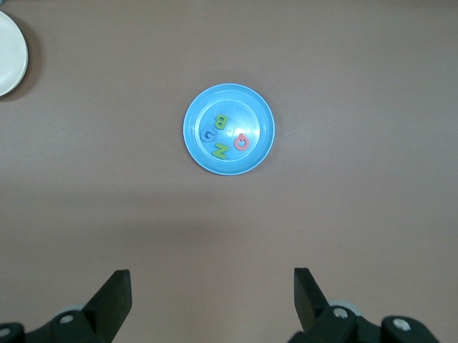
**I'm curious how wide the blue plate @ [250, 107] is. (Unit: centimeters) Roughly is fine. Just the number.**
20

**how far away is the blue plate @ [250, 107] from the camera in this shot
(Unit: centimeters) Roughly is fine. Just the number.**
61

